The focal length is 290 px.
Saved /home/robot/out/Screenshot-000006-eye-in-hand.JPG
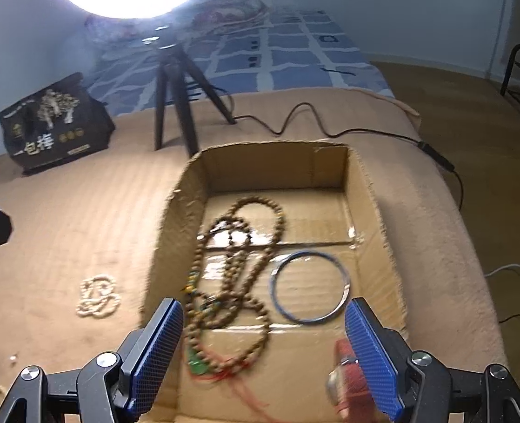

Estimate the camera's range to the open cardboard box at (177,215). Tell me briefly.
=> That's 25.5 centimetres.
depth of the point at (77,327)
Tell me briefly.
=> I'd say 24.0 centimetres.
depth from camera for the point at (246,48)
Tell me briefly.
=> It's about 75.4 centimetres away.
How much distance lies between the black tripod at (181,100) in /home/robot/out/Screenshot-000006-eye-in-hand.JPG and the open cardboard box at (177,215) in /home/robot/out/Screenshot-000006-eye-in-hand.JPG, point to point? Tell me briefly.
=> Roughly 15.8 centimetres.
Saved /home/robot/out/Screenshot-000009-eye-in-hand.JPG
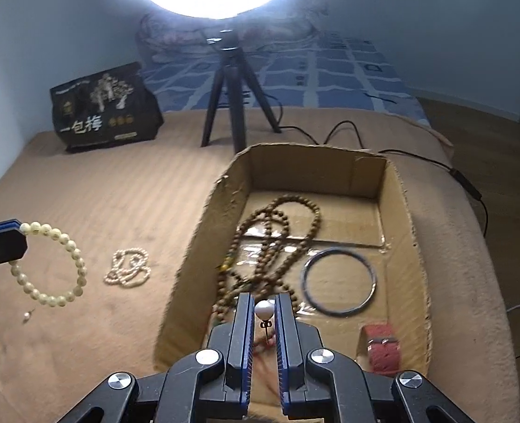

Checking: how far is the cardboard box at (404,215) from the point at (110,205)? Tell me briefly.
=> It comes to 37.2 centimetres.
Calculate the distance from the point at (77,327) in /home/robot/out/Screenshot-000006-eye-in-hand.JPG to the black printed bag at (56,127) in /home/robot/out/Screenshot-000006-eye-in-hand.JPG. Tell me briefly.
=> 36.6 centimetres
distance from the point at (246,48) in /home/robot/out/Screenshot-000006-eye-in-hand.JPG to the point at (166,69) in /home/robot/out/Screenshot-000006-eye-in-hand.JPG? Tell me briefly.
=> roughly 55.1 centimetres
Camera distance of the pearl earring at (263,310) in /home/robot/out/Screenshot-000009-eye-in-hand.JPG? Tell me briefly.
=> Somewhere near 12.2 centimetres.
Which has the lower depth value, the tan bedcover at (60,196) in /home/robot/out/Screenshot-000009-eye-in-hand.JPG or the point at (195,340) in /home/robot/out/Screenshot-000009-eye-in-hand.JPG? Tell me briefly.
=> The point at (195,340) in /home/robot/out/Screenshot-000009-eye-in-hand.JPG is closer.
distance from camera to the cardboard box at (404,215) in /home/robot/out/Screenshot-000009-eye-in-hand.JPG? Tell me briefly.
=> Somewhere near 23.2 centimetres.
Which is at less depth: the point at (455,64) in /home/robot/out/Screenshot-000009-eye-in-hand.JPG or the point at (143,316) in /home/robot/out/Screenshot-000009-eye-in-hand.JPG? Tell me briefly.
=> The point at (143,316) in /home/robot/out/Screenshot-000009-eye-in-hand.JPG is in front.
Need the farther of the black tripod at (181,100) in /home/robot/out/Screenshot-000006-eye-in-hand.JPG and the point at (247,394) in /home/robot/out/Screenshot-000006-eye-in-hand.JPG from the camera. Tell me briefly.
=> It would be the black tripod at (181,100) in /home/robot/out/Screenshot-000006-eye-in-hand.JPG.
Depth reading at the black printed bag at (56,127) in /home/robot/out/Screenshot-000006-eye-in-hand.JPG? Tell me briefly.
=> It's roughly 40.6 centimetres from the lens.
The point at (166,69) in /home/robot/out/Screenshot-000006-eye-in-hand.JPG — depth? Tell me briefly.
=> Somewhere near 30.6 centimetres.
